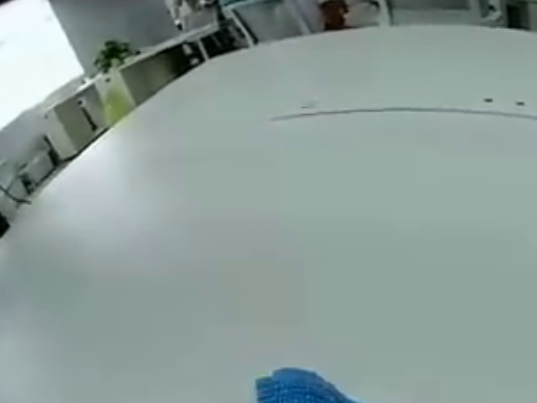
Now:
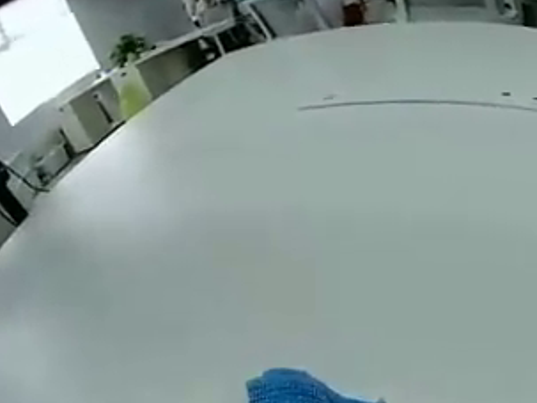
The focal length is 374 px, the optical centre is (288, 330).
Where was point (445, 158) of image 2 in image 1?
[430, 164]
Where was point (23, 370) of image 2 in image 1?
[12, 380]
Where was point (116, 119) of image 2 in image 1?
[100, 126]
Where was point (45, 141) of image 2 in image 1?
[29, 148]
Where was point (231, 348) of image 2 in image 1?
[220, 357]
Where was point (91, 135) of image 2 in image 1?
[75, 142]
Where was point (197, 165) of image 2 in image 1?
[182, 173]
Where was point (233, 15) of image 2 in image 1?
[217, 19]
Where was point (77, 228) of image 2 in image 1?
[62, 236]
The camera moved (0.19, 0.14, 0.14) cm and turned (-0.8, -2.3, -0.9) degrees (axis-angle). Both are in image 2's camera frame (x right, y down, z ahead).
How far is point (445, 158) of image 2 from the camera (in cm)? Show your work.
In image 1: (430, 164)
Lens distortion: too large to triangulate
Depth ~ 24.8 cm
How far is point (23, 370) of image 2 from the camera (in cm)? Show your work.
In image 1: (12, 380)
Lens distortion: too large to triangulate
Depth ~ 25.1 cm
